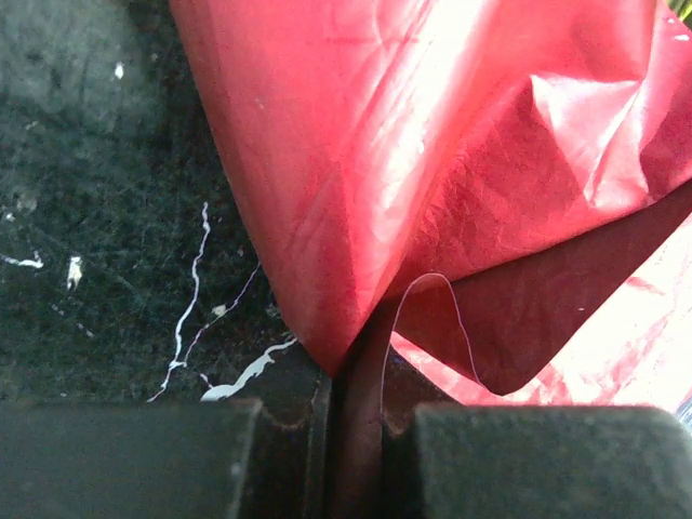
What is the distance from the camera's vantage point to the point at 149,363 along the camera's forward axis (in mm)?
125

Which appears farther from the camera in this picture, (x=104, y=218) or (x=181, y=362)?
(x=181, y=362)

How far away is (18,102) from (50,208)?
21 millimetres

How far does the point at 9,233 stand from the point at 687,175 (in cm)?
19.4

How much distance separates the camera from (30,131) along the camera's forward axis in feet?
0.282

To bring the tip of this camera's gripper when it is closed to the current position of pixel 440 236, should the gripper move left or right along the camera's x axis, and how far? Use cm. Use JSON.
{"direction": "right", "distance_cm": 2.8}

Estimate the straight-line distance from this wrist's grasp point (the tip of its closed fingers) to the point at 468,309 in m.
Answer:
0.042

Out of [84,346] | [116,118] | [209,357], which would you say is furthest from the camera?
[209,357]

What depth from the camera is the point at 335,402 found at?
0.090 metres

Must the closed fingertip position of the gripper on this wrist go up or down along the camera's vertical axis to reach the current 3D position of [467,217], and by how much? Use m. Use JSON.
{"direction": "up", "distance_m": 0.032}

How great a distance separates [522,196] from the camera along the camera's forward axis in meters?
0.141

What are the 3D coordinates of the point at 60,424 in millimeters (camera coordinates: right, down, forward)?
(-20, 12, 33)

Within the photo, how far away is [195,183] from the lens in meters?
0.106

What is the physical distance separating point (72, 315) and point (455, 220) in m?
0.105

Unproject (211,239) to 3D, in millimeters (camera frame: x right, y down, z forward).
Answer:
(-33, -5, 115)

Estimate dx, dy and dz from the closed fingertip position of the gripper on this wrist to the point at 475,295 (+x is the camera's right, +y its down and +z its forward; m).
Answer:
(0.043, -0.007, 0.008)

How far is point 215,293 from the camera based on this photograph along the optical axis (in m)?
0.124

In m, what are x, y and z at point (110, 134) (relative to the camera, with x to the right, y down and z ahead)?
(-0.046, -0.025, 0.093)

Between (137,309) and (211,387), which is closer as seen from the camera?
(137,309)

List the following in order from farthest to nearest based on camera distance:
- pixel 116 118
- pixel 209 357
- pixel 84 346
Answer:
pixel 209 357
pixel 84 346
pixel 116 118

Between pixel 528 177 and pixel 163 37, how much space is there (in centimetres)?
10.4

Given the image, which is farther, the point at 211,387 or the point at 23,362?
the point at 211,387

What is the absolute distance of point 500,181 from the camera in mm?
139

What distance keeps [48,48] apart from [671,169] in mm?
177

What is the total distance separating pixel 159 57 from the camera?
0.090m

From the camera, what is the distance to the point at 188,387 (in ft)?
0.446

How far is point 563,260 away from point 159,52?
0.430 feet
